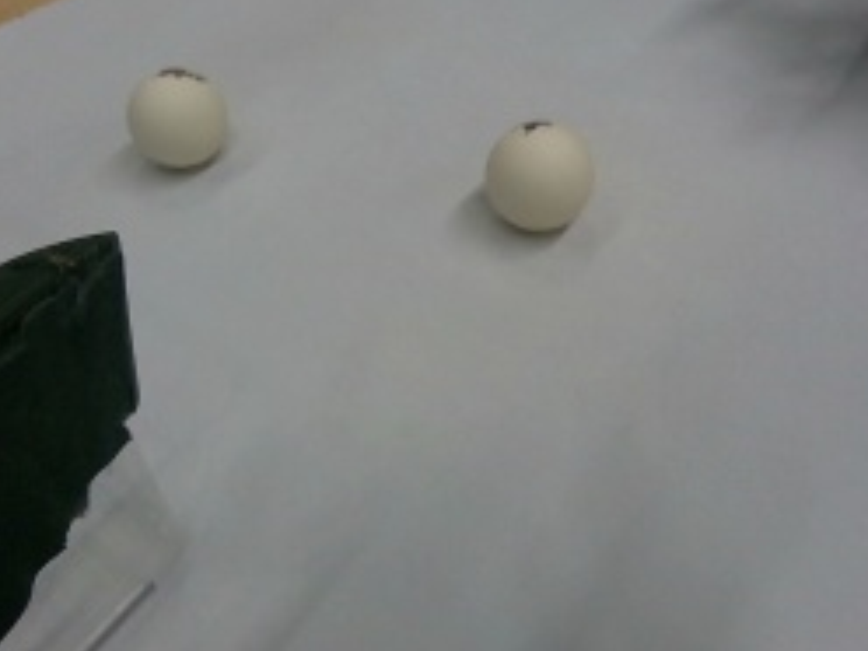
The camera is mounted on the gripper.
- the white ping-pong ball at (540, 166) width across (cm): 4
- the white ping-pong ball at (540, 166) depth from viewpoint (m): 0.26
